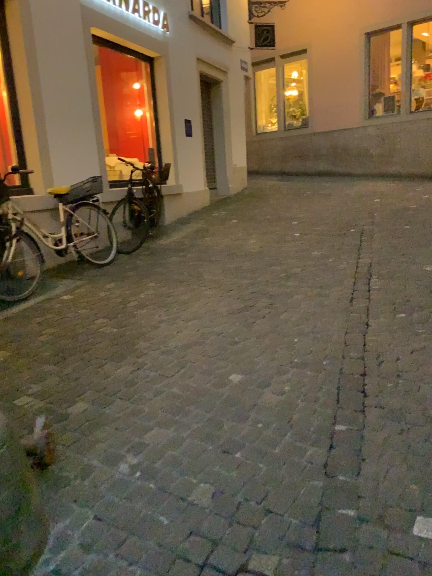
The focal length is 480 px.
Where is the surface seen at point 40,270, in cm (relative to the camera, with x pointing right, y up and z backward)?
(-175, 12, -478)

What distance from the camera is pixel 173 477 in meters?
1.99

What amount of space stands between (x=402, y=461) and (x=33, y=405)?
1.83 meters

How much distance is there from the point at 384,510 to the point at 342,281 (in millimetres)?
2710

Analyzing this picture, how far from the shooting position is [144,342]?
129 inches

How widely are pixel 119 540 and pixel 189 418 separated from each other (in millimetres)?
747

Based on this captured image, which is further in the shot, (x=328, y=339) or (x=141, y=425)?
(x=328, y=339)

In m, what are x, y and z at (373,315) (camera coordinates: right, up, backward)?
(1.15, -0.24, -3.47)

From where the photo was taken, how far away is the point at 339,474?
1.95 meters

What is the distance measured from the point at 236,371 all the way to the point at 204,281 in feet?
5.69

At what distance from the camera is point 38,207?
4.68m

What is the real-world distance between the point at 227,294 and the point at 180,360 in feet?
3.97

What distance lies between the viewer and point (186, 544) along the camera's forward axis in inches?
65.1

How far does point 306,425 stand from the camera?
229 cm

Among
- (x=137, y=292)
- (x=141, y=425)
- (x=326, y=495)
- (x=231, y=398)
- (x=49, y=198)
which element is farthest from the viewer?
(x=49, y=198)

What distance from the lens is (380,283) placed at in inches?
163

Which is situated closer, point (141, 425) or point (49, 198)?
point (141, 425)

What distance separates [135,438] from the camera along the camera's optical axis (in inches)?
88.0

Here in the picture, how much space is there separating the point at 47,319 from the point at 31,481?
7.05 feet

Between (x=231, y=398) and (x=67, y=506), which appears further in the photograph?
(x=231, y=398)

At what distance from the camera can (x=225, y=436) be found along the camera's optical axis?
7.30ft

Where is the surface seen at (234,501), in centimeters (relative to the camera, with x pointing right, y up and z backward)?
(7, -85, -184)

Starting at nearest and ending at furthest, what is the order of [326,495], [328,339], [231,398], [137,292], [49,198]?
[326,495], [231,398], [328,339], [137,292], [49,198]
